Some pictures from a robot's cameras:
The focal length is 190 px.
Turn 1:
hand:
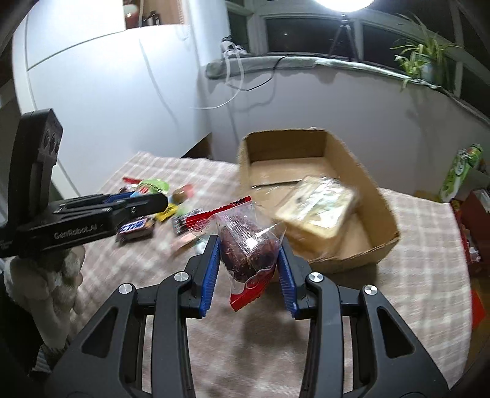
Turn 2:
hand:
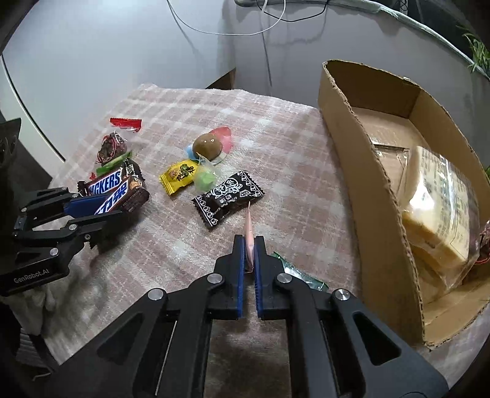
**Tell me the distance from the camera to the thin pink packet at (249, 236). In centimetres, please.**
About 12.3 centimetres.

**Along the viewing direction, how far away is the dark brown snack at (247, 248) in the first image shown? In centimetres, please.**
About 10.6 centimetres.

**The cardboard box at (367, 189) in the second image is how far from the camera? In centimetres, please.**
About 9.4 centimetres.

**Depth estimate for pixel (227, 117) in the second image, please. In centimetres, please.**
About 20.3 centimetres.

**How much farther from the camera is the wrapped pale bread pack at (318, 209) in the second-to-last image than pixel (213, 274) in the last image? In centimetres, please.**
13.5 centimetres.

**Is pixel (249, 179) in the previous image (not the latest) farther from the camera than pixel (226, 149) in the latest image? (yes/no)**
Yes.

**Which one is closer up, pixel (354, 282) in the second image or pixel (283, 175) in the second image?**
Pixel (354, 282) in the second image.

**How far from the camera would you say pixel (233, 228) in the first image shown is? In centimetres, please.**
About 12.1 centimetres.

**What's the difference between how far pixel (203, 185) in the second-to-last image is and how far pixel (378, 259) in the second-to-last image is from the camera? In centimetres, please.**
About 17.3 centimetres.

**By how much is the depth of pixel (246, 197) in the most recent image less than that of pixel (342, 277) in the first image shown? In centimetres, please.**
4.5 centimetres.

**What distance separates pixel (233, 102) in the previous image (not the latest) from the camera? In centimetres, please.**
About 69.1 centimetres.

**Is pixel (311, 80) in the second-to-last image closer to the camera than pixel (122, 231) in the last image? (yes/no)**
No.

